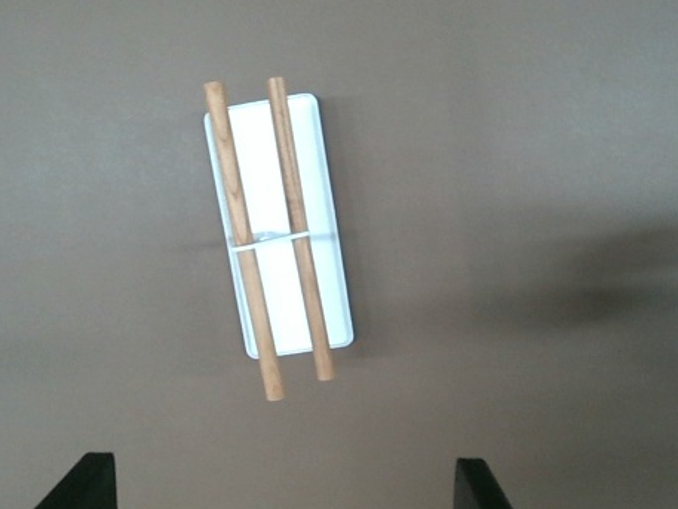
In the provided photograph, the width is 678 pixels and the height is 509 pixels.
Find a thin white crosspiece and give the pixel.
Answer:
(264, 239)

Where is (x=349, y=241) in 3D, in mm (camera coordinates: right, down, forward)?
(10, -12, 553)

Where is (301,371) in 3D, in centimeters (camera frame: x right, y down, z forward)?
(-3.7, 11.7, 56.9)

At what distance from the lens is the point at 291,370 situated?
1.866 ft

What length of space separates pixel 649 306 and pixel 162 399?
19.22 inches

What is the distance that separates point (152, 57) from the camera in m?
0.53

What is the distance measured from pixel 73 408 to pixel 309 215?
314mm

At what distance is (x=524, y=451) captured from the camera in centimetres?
57.6

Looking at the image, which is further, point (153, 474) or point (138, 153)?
point (153, 474)

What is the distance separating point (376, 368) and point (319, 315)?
137mm

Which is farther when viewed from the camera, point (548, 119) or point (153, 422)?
point (153, 422)

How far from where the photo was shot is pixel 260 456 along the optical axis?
0.58 metres

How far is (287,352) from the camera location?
543 millimetres

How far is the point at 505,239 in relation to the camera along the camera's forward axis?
0.55m

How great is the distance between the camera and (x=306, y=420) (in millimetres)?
575

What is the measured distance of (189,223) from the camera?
0.55 metres

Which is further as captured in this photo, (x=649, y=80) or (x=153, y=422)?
(x=153, y=422)

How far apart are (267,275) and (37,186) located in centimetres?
24.3
